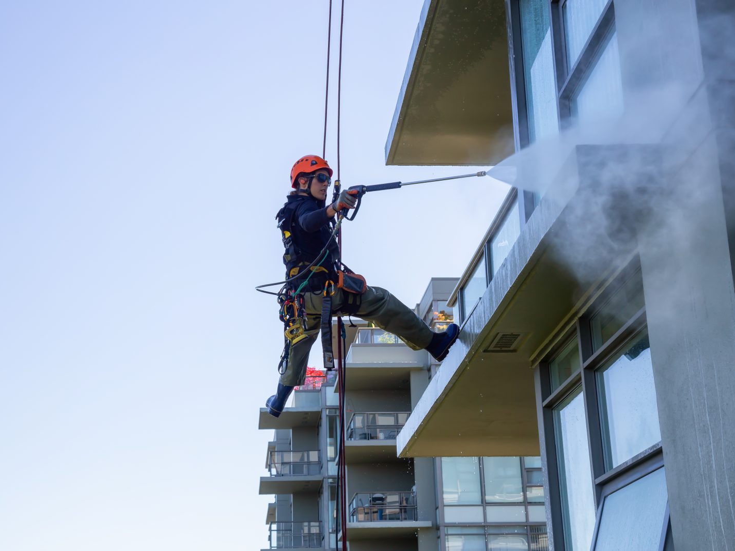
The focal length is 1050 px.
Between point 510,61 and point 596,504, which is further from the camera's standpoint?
point 510,61

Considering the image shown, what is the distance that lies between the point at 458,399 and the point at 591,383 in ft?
9.82

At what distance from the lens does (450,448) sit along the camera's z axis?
12491 mm

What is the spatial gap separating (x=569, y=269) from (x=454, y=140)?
696 cm

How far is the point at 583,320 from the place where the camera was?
7.97 meters

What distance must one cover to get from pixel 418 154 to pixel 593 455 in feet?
24.9

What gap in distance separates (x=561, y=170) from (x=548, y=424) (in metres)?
3.42

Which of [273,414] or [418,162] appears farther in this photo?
[418,162]

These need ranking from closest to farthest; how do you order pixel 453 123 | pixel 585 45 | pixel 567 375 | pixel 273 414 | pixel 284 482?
pixel 585 45
pixel 567 375
pixel 273 414
pixel 453 123
pixel 284 482

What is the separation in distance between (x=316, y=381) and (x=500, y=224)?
2903 centimetres

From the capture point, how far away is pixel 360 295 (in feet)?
30.2

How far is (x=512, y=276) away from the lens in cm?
765

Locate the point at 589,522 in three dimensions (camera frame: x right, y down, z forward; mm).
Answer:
(1667, 1858, 7886)

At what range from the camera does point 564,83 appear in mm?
7801

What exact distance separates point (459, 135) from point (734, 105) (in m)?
9.02

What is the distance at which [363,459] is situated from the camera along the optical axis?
105ft

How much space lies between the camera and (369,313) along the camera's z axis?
9.37 meters

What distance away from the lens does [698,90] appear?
16.3ft

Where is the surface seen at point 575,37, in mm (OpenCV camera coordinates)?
(1518, -1734, 7661)

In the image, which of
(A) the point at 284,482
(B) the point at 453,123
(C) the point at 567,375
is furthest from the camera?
(A) the point at 284,482

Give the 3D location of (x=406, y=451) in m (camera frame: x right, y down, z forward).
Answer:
(0.47, 2.12, 12.63)

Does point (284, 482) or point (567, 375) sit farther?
point (284, 482)

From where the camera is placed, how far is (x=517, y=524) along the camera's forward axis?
91.3 feet
